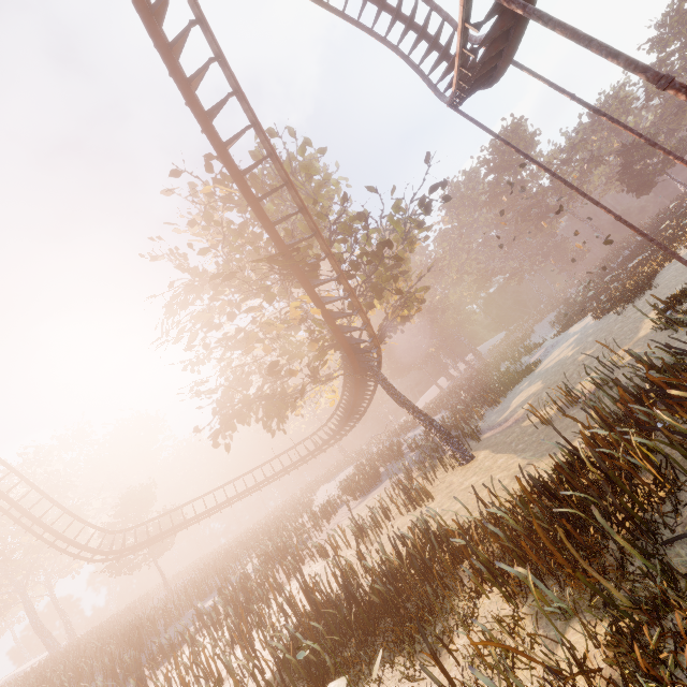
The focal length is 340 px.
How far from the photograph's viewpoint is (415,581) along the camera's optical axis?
8.75m

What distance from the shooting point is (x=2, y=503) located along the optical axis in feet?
130

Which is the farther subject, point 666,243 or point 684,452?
point 666,243

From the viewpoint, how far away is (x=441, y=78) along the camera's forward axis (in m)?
16.0

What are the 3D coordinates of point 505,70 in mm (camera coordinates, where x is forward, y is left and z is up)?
(10320, -4854, 8208)

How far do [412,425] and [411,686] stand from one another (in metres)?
34.7

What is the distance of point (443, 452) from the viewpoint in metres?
20.0

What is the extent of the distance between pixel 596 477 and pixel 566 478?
1.89ft

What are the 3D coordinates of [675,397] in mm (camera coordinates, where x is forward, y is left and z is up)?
(7039, -6808, -1111)

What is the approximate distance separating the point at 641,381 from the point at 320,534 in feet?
56.4

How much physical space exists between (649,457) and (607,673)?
4776 mm

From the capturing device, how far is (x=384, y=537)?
13.6 metres

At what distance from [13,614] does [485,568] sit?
291ft

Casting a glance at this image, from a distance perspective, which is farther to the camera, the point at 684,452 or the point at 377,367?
the point at 377,367

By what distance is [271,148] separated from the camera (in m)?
10.7

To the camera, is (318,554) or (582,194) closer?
(582,194)

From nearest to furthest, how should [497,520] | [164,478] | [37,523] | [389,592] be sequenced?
[389,592] < [497,520] < [37,523] < [164,478]

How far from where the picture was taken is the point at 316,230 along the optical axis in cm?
1202

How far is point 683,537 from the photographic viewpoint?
4773 millimetres

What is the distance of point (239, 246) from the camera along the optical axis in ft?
45.4

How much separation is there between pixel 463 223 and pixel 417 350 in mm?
36549

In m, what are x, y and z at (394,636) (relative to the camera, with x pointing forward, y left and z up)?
(7.55, -1.12, -6.43)

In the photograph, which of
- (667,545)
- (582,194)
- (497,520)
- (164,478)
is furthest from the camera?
(164,478)
